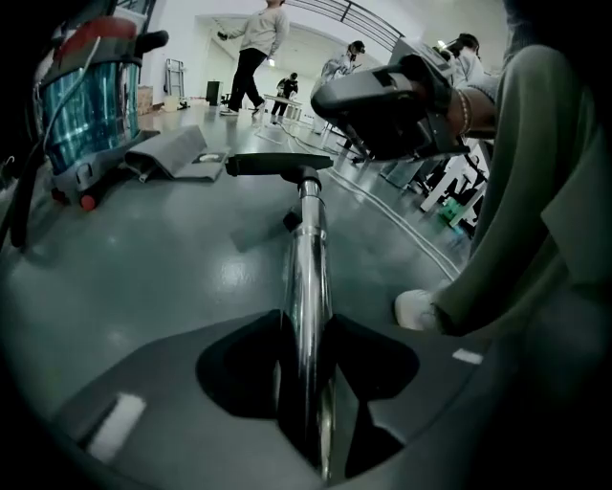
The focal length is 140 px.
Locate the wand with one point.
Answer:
[309,258]

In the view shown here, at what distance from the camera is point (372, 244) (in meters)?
0.36

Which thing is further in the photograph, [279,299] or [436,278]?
[436,278]

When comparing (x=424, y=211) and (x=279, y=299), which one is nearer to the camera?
(x=279, y=299)

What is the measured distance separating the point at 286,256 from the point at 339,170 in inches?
25.87

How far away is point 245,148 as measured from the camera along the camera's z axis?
54.7 cm

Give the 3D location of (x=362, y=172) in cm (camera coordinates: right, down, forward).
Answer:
(37.7, -45.5, 86.2)

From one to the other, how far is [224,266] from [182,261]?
0.07 m

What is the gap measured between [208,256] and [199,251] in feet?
0.06

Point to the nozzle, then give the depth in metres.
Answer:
(277, 165), 0.246 metres

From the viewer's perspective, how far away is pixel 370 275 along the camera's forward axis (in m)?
0.28

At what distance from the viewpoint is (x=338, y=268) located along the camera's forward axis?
0.27 meters

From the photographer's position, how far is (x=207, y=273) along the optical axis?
184 mm

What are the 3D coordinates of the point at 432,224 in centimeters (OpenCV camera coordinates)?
(77.4, -10.6, 71.0)

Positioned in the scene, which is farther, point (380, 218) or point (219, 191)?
point (380, 218)

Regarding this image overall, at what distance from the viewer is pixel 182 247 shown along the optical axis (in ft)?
0.63

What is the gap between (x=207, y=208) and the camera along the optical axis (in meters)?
0.26

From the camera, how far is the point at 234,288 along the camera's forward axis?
18.4 centimetres

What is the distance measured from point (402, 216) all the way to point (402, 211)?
2.90 inches
